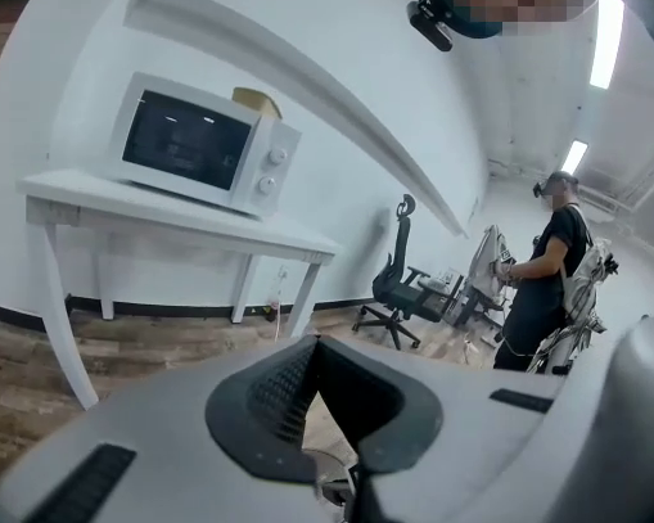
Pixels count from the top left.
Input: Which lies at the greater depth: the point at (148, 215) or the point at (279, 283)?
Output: point at (279, 283)
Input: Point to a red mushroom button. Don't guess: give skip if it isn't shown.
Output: skip
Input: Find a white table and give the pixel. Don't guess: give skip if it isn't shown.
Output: (163, 207)
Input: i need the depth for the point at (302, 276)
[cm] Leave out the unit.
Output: 141.2
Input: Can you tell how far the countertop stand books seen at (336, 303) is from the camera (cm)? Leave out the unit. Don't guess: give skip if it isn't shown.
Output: skip
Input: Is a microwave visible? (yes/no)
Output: yes
